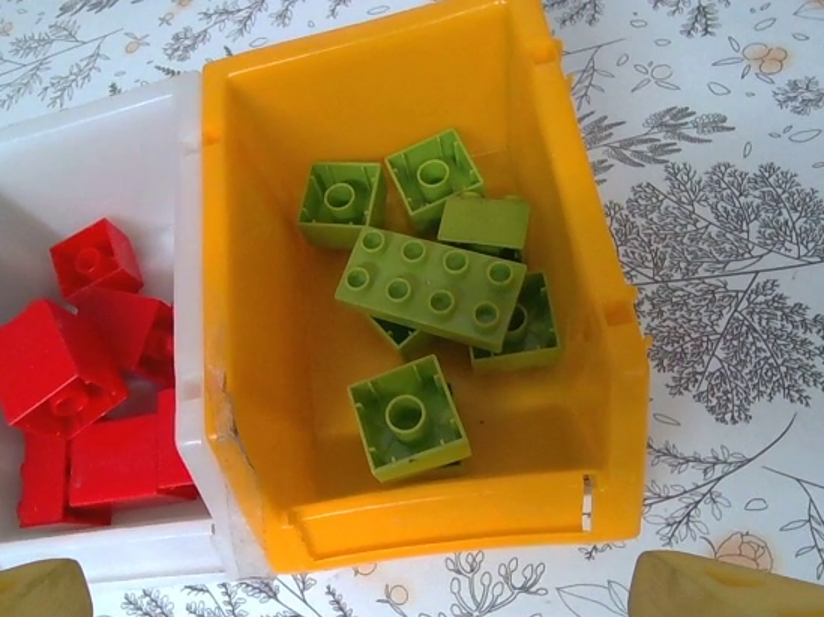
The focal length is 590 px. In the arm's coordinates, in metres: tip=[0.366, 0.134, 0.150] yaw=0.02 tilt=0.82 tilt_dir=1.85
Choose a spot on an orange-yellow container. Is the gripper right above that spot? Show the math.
Orange-yellow container: pixel (439, 512)
Spot straight below the gripper: (454, 576)
Error right in the image ~ 0.000 m
Error up in the image ~ 0.020 m
Image right, in the arm's axes = (cos(yaw), sin(yaw)) = (cos(0.02), sin(0.02)) = (1.000, 0.020)
Image up, in the arm's axes = (-sin(yaw), cos(yaw)) = (-0.020, 1.000)
Move = error right * image right + error up * image up = 0.000 * (1.000, 0.020) + 0.020 * (-0.020, 1.000) = (0.000, 0.020) m
New position = tip + move = (0.366, 0.134) + (0.000, 0.020) = (0.366, 0.154) m
Length of the move = sqrt(0.000**2 + 0.020**2) = 0.02000 m
Lined up (within 0.02 m)? 0.02000 >= 0.02, so no
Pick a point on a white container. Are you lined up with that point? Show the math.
White container: pixel (65, 167)
Spot straight below the gripper: (454, 576)
Error right in the image ~ -0.142 m
Error up in the image ~ 0.162 m
Image right, in the arm's axes = (cos(yaw), sin(yaw)) = (cos(0.02), sin(0.02)) = (1.000, 0.020)
Image up, in the arm's axes = (-sin(yaw), cos(yaw)) = (-0.020, 1.000)
Move = error right * image right + error up * image up = -0.142 * (1.000, 0.020) + 0.162 * (-0.020, 1.000) = (-0.145, 0.159) m
New position = tip + move = (0.366, 0.134) + (-0.145, 0.159) = (0.221, 0.293) m
Length of the move = sqrt((-0.145)**2 + 0.159**2) = 0.215 m
Lined up (within 0.02 m)? 0.215 >= 0.02, so no
